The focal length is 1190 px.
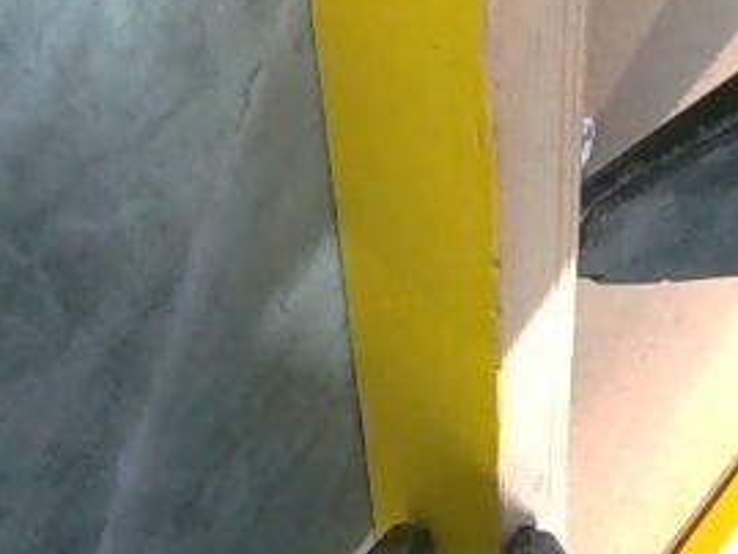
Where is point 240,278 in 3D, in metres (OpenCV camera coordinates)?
(-0.012, 0.000, 0.115)

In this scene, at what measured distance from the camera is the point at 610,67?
0.451 ft

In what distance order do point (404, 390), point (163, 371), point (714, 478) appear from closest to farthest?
point (163, 371) → point (404, 390) → point (714, 478)

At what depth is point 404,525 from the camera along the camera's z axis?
13.9 centimetres

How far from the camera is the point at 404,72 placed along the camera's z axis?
0.346ft

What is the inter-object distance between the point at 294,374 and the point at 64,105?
0.044m

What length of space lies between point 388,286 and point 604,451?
7.2cm

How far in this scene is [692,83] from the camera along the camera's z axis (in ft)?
0.527

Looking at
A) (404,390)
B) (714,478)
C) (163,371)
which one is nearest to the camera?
(163,371)

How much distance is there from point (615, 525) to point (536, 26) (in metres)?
0.119

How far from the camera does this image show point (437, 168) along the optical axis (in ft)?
0.360

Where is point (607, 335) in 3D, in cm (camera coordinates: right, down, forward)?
(3.4, 0.8, 16.5)

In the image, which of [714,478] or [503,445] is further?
[714,478]

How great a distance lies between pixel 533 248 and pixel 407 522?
4.0 centimetres

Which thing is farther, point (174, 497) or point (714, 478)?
point (714, 478)

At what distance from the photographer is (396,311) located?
12.5 cm

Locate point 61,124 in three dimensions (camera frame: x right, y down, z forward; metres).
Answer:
(-0.022, -0.011, 0.093)

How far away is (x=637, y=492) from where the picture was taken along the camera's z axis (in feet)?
0.658

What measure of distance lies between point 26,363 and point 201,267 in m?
0.019

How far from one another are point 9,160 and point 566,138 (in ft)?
0.166

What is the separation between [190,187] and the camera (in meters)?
0.106

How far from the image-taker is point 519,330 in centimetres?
12.1
